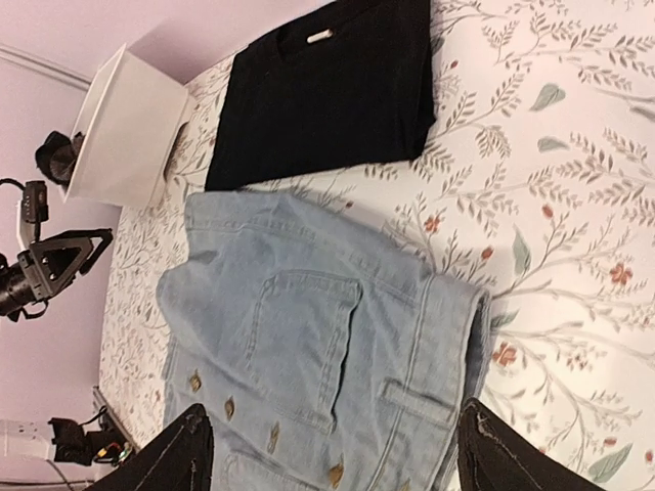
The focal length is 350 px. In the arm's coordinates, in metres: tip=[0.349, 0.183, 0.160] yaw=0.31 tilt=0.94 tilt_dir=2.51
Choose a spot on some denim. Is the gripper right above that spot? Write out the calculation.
Denim: pixel (333, 357)
Spot straight below the gripper: (474, 369)
Offset right in the picture: about -0.112 m
Offset up in the picture: about 0.010 m
Picture right, in the arm's axes = (cos(yaw), sin(yaw)) = (cos(0.31), sin(0.31)) = (0.952, 0.305)
Picture up, in the arm's axes = (-sin(yaw), cos(yaw)) = (-0.305, 0.952)
Move = offset right * picture right + offset up * picture up = -0.112 * (0.952, 0.305) + 0.010 * (-0.305, 0.952) = (-0.110, -0.025) m
New position = tip + move = (0.349, 0.183) + (-0.110, -0.025) = (0.239, 0.158) m
Length of the move = sqrt((-0.110)^2 + (-0.025)^2) = 0.113 m
Lined up (within 0.02 m)? 0.113 >= 0.02, so no
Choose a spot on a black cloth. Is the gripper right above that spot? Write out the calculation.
Black cloth: pixel (338, 101)
Spot straight below the gripper: (474, 369)
Offset right in the picture: about -0.092 m
Offset up in the picture: about 0.235 m
Picture right, in the arm's axes = (cos(yaw), sin(yaw)) = (cos(0.31), sin(0.31)) = (0.952, 0.305)
Picture up, in the arm's axes = (-sin(yaw), cos(yaw)) = (-0.305, 0.952)
Move = offset right * picture right + offset up * picture up = -0.092 * (0.952, 0.305) + 0.235 * (-0.305, 0.952) = (-0.159, 0.196) m
New position = tip + move = (0.349, 0.183) + (-0.159, 0.196) = (0.190, 0.379) m
Length of the move = sqrt((-0.159)^2 + 0.196^2) = 0.252 m
Lined up (within 0.02 m)? 0.252 >= 0.02, so no
